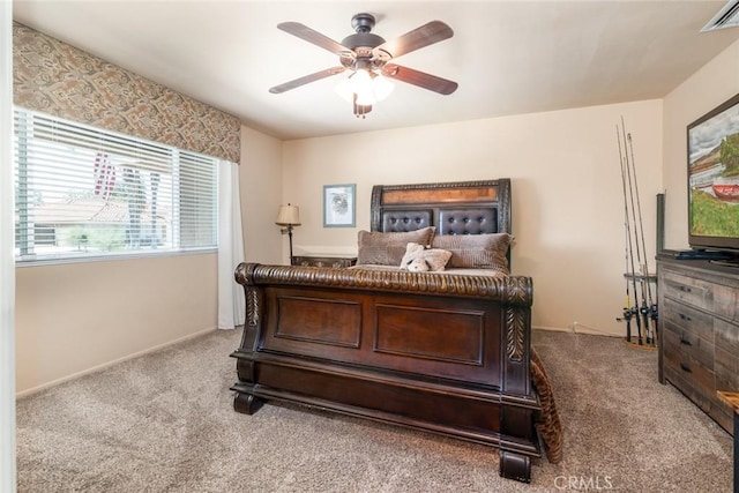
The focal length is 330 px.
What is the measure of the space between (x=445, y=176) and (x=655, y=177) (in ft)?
6.83

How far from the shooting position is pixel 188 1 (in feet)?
6.17

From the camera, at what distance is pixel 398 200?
3.97 meters

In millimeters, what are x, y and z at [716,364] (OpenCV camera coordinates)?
(1965, 667, 1844)

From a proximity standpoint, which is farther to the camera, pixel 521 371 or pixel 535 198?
pixel 535 198

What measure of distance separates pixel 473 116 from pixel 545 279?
202cm

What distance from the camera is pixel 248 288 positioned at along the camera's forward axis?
2.04 m

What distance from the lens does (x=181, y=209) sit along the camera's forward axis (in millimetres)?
3379

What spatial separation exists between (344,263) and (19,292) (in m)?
2.72

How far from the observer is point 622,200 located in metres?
3.38

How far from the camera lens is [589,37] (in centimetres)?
219

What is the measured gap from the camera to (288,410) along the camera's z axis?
2.04m

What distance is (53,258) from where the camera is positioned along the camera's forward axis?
2375 mm

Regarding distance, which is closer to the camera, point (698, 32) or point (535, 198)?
point (698, 32)

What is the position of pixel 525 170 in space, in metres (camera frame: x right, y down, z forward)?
(1.76, -0.86, 3.67)

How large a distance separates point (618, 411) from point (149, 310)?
3743 millimetres

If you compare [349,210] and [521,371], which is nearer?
[521,371]

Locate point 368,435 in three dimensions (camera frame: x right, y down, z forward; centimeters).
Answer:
(0, 104, 178)

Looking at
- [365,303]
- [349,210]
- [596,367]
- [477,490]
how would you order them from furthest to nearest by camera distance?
[349,210]
[596,367]
[365,303]
[477,490]

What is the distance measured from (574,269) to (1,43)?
4186 mm

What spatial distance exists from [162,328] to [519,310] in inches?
125

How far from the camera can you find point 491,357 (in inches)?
62.1

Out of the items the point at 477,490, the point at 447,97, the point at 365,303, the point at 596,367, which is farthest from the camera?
the point at 447,97
